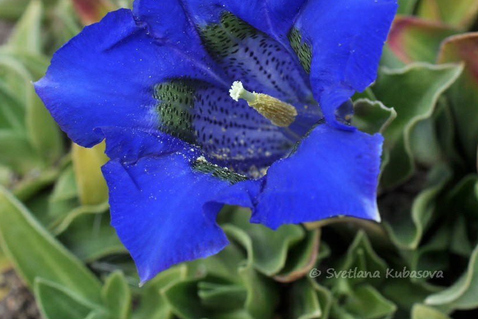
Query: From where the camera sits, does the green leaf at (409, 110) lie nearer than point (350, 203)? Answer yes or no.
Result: no
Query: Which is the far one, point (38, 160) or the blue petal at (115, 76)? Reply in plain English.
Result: My answer is point (38, 160).
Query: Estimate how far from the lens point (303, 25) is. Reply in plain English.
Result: About 5.7 inches.
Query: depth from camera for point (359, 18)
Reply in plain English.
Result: Roughly 5.4 inches from the viewpoint.
